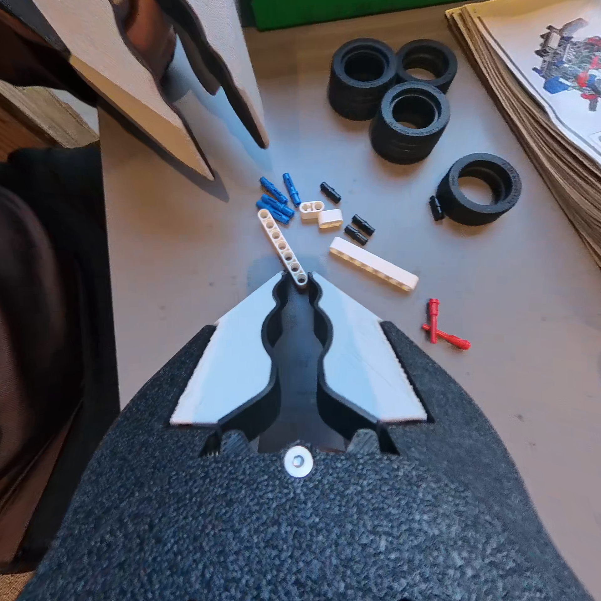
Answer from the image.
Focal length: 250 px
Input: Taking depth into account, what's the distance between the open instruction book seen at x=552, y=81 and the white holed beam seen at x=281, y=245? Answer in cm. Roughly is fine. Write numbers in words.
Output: twenty centimetres
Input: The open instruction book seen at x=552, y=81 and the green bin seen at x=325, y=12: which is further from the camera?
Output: the green bin
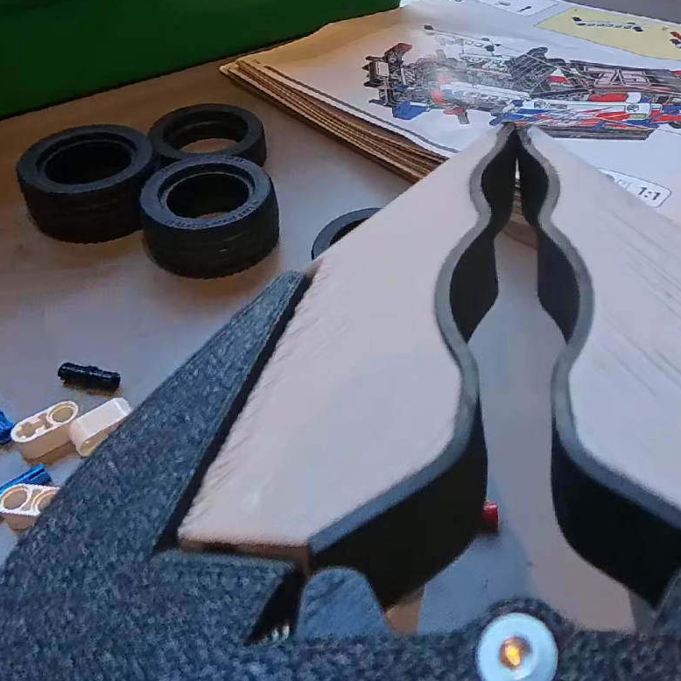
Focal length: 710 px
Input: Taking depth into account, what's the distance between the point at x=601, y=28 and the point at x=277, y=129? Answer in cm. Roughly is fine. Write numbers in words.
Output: nineteen centimetres
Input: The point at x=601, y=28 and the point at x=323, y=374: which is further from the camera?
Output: the point at x=601, y=28
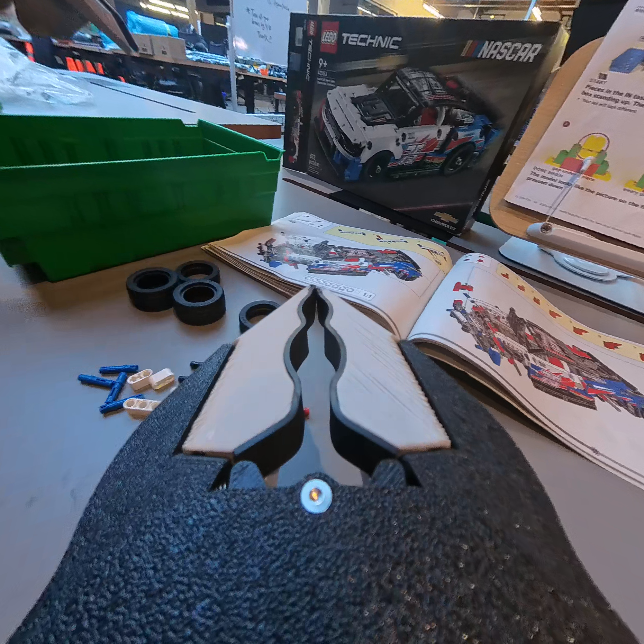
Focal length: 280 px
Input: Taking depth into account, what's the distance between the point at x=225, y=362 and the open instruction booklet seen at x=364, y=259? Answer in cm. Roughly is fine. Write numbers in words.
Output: twenty-seven centimetres
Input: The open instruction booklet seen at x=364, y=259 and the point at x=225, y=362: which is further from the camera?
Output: the open instruction booklet seen at x=364, y=259
